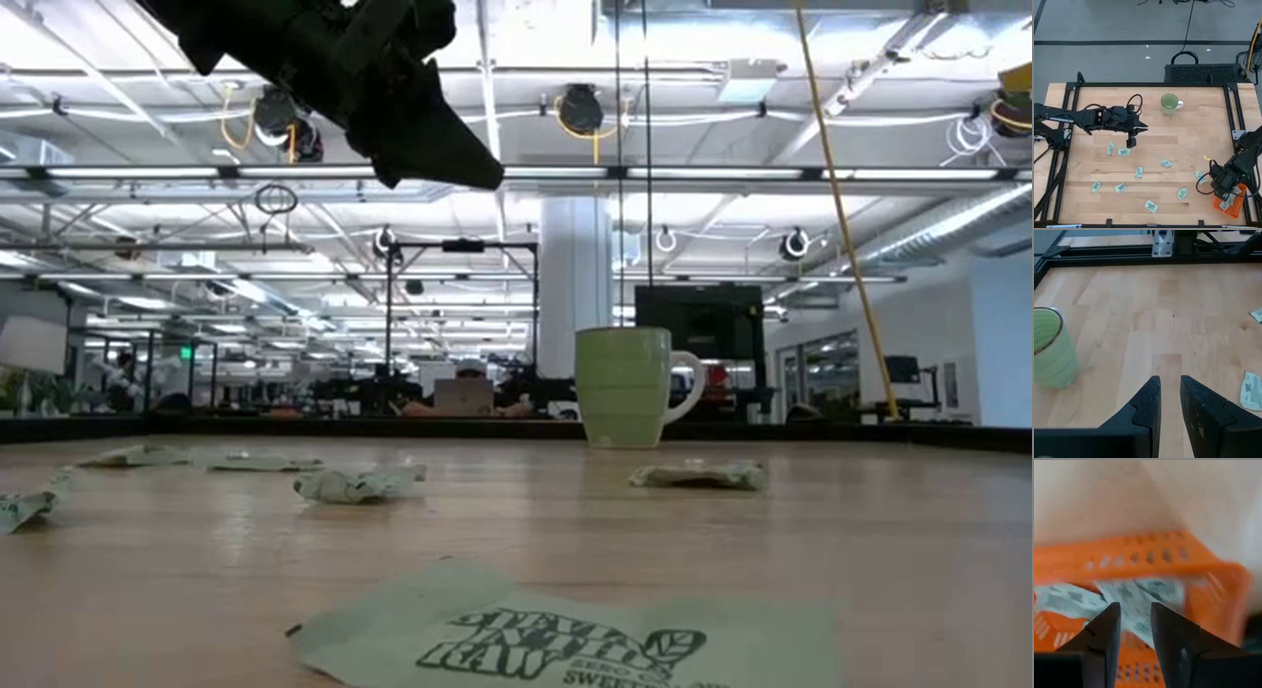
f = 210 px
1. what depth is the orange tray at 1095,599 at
It's 15.3 cm away.
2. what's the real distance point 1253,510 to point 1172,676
Looks like 9.2 cm.
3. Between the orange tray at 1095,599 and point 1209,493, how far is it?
10.2 cm or so.
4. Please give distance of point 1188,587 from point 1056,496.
Close to 10.0 cm.
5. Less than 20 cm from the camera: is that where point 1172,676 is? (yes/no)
Yes
